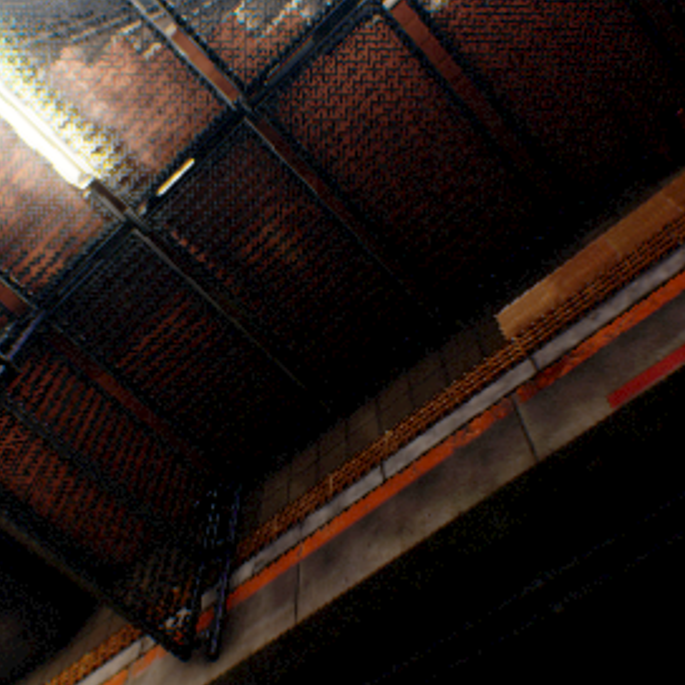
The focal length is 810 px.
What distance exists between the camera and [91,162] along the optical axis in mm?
6227

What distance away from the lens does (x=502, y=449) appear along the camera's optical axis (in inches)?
207

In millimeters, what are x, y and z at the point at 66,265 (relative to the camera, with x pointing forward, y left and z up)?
(6600, 2314, 635)

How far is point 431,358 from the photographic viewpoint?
685cm

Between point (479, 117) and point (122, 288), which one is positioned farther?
point (122, 288)

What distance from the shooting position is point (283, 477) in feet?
23.9

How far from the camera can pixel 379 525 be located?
565cm

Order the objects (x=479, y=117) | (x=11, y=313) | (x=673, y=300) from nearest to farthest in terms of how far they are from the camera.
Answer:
(x=673, y=300), (x=479, y=117), (x=11, y=313)

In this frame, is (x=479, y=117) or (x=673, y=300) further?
(x=479, y=117)

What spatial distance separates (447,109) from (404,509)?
296 centimetres

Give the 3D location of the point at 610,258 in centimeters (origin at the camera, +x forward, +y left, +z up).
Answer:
(597, -192, 60)

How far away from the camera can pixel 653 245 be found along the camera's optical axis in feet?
18.7

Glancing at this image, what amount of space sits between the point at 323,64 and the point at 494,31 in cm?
131

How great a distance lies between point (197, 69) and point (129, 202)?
1.18 meters

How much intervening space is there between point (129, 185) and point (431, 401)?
3.03 meters

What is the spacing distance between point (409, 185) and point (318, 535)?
9.18 ft

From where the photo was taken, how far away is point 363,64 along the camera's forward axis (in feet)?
19.5

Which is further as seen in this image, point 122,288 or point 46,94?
point 122,288

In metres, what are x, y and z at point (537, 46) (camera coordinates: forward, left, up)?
(5.93, -1.38, 2.12)

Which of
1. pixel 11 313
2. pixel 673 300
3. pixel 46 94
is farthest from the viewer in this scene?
pixel 11 313

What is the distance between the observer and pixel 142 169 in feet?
20.5

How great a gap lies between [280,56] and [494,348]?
270 centimetres

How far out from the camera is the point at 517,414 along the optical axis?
17.8 ft
